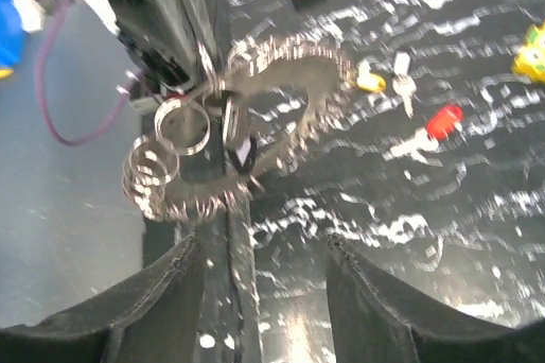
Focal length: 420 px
Question: How far would the fingers have to move in a straight line to touch the yellow key near 369,81?
a) 43.4 centimetres
b) 82.0 centimetres
Answer: a)

Question: Tell me the gap between the fingertips and the red key near 443,122.
a) 61.7 centimetres
b) 40.5 centimetres
Answer: b)

